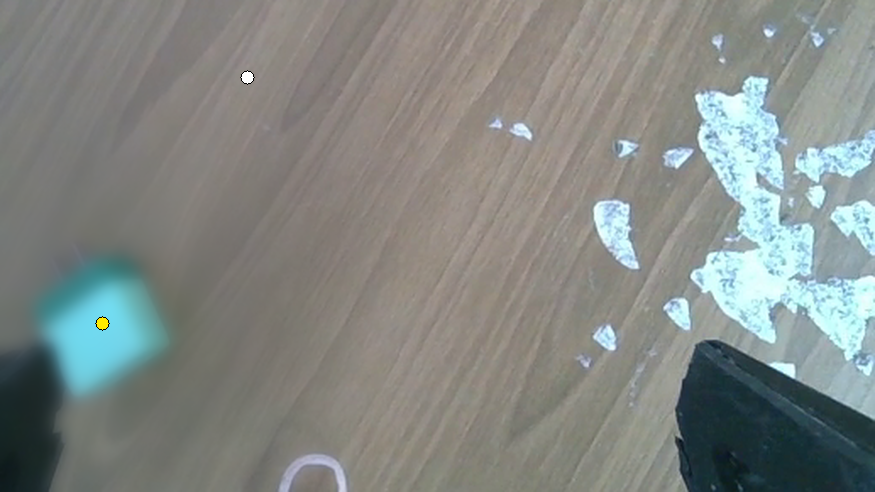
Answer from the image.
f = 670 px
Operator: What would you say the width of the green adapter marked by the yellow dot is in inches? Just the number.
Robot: 1.8
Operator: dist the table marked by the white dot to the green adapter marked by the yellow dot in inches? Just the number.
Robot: 4.8
